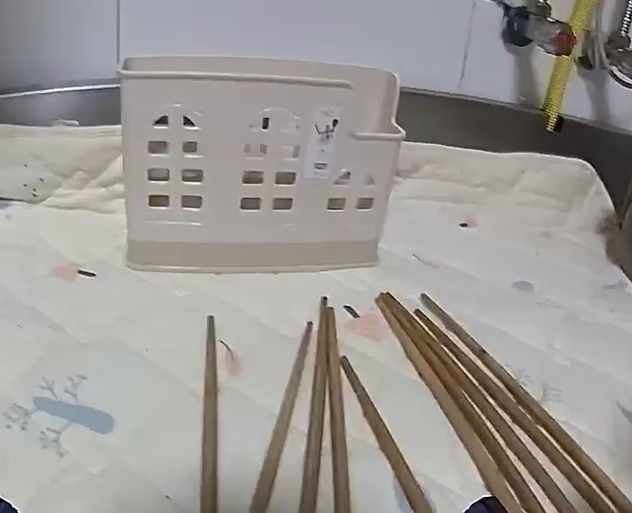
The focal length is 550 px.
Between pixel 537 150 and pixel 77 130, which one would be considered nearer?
pixel 77 130

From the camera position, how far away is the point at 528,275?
0.459m

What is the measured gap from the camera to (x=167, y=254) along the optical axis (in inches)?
14.72

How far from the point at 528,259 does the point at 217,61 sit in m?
0.321

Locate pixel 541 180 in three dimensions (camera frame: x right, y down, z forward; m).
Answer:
(0.253, -0.091, 0.574)

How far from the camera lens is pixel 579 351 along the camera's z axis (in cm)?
37.1

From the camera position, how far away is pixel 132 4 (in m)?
0.398

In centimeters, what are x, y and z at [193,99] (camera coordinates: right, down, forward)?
(-7.2, -9.8, 32.2)

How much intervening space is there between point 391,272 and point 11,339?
0.277m

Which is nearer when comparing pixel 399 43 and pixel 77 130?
pixel 77 130

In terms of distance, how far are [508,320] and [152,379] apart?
0.849ft

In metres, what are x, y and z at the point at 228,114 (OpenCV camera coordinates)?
(-0.052, -0.089, 0.331)

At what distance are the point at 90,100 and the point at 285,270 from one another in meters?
0.206

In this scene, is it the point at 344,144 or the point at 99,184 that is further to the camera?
the point at 99,184

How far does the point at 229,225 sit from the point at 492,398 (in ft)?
0.676

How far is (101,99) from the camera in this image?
0.400 metres

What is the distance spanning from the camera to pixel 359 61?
49.0 cm

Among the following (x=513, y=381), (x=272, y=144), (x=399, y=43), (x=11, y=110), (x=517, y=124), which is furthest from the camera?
(x=517, y=124)

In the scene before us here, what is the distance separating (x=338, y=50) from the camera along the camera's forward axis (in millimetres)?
478

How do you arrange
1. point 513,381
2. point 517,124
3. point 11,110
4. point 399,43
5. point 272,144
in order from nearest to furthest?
point 513,381
point 272,144
point 11,110
point 399,43
point 517,124

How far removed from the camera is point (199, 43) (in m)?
0.434

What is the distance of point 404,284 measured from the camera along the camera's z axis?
16.15 inches

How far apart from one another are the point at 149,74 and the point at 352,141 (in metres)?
0.139
